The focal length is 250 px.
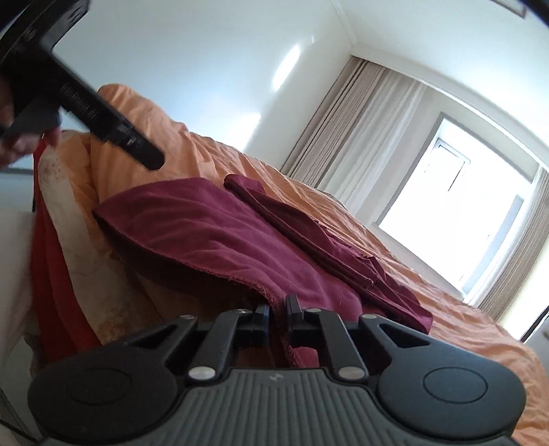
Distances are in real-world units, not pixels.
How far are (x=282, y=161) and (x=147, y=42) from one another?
2.26 m

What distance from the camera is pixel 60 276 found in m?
0.20

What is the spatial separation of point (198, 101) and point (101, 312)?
77.52 inches

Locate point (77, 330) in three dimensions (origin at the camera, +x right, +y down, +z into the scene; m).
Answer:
(-0.200, 0.093, 0.184)

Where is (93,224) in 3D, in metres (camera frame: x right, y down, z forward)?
(-0.261, -0.018, 0.292)

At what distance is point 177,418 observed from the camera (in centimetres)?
3.9

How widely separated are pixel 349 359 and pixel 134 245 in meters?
0.19

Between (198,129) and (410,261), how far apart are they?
8.437ft

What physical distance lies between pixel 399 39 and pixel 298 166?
2096 mm

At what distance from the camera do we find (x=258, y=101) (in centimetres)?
220.0

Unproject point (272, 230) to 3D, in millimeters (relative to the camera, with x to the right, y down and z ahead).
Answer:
(-7, -13, 425)

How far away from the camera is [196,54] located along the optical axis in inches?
56.19

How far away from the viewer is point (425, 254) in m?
3.00

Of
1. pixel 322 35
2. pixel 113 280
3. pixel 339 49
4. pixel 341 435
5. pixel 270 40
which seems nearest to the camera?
pixel 341 435

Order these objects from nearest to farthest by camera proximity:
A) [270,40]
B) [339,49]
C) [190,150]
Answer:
[190,150], [270,40], [339,49]

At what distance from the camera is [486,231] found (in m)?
2.60

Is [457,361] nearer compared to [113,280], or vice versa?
[457,361]

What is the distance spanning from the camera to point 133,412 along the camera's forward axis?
0.04 meters

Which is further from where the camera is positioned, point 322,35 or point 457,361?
point 322,35

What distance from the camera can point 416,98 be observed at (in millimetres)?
2382

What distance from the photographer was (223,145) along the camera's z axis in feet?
2.50

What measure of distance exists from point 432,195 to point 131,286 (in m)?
3.64
